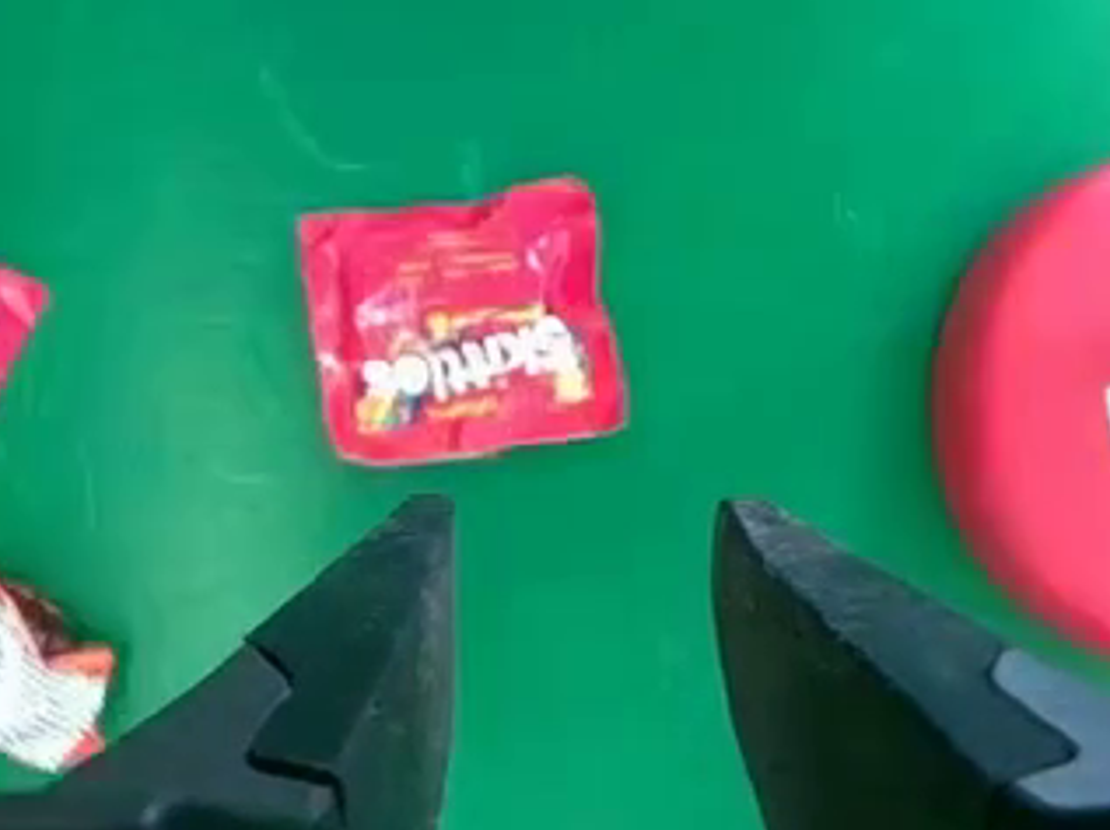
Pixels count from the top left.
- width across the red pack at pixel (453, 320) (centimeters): 8.0
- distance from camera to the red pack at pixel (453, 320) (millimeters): 311
